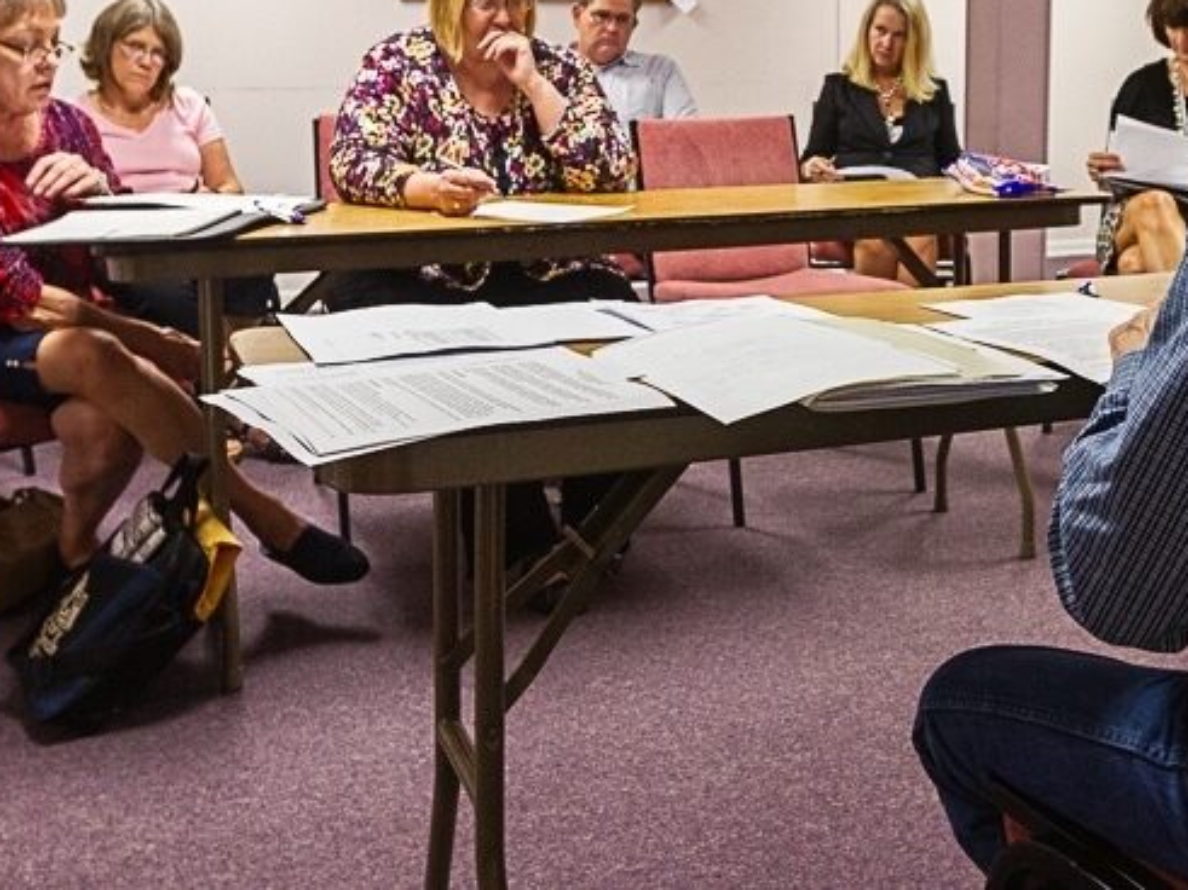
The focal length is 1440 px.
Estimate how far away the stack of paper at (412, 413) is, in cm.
111.2
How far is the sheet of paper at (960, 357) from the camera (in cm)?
119.1
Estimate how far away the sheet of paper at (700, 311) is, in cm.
148.8
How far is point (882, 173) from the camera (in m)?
4.191
